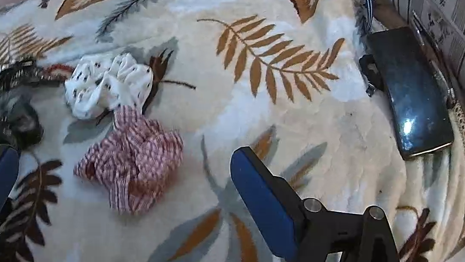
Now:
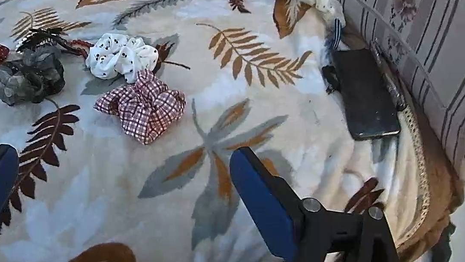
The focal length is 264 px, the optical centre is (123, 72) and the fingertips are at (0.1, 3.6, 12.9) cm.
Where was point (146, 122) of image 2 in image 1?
[127, 193]
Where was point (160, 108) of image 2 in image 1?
[143, 167]
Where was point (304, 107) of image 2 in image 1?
[345, 125]
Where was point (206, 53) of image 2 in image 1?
[214, 61]
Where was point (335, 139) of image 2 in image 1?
[385, 166]
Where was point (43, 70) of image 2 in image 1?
[12, 123]
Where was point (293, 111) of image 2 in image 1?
[331, 134]
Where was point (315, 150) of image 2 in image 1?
[362, 188]
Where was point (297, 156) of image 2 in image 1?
[341, 201]
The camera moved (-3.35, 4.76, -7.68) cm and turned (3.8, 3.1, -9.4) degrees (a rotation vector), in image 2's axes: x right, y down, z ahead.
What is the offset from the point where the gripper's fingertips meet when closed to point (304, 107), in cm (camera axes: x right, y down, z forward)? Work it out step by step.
Same point in image 1: (345, 125)
Lens distortion: too large to triangulate
Estimated depth ≈ 24.9 cm
Right of the camera ≈ 20.7 cm
Down from the camera ≈ 4.0 cm
Offset = (right, down, depth) - fingertips = (20.7, 4.0, 24.9) - (0.1, 3.6, 12.9) = (20.6, 0.4, 12.0) cm
Between the fingers? no
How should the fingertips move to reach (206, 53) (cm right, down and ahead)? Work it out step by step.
Same point in image 1: (214, 61)
Lens distortion: small
Without the rotation = (214, 61) rotated by (-3.8, -3.1, 9.4) degrees = (198, 92)
Shift in y = 92 - 53 = 39 px
Pixels from centre = 92 - 72 = 20 px
Depth = (focal length · move down - pixels from centre · move ahead) / shift = (264 · 4.76 - 20 · (-7.68)) / 39 = (1256.64 - (-153.6)) / 39 = 1410.24 / 39 = 36.2 cm
Right of the camera ≈ 11.8 cm
Down from the camera ≈ -2.8 cm
Offset = (right, down, depth) - fingertips = (11.8, -2.8, 36.2) - (0.1, 3.6, 12.9) = (11.7, -6.4, 23.3) cm
Between the fingers? no
